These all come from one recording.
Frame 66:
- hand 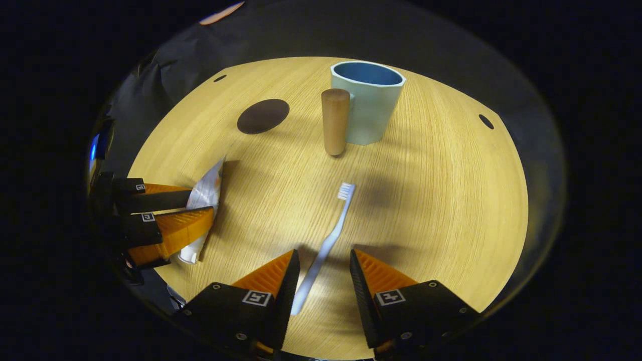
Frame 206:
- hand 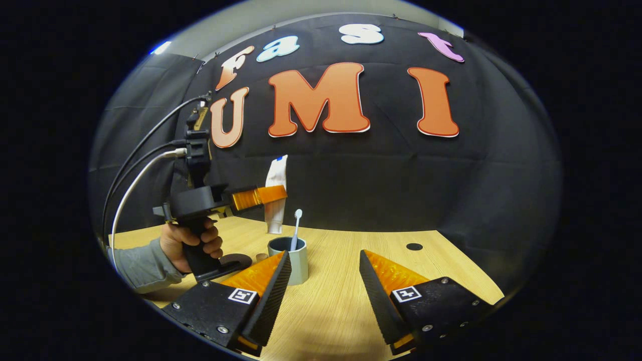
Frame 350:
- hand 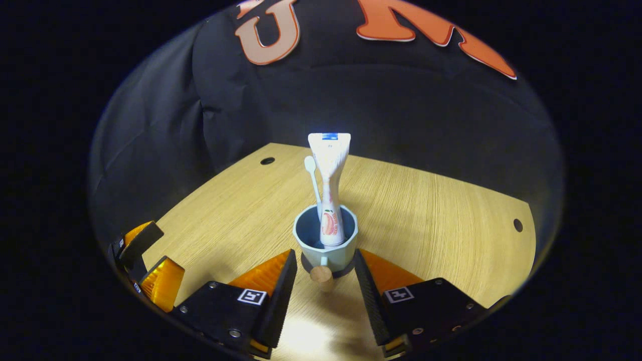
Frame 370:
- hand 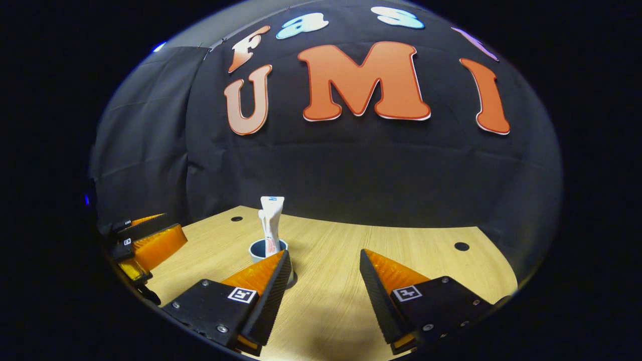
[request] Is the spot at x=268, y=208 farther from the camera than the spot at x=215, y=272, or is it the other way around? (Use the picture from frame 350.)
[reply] spot at x=268, y=208
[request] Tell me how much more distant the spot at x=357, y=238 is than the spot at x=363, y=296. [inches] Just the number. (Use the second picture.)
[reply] 11
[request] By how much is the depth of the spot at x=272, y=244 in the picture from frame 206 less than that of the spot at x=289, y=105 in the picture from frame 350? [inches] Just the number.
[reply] 6
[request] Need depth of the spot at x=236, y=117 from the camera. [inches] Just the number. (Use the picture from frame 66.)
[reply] 10
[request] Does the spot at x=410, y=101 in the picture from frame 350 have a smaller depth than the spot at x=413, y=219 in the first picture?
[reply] No
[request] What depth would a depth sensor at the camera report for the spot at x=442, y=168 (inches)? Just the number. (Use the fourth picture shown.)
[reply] 14
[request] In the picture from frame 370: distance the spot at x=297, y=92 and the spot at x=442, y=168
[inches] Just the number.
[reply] 19
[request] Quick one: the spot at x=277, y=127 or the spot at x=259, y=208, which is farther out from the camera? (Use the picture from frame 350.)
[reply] spot at x=277, y=127
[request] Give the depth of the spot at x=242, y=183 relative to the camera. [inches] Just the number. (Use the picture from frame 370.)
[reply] 26
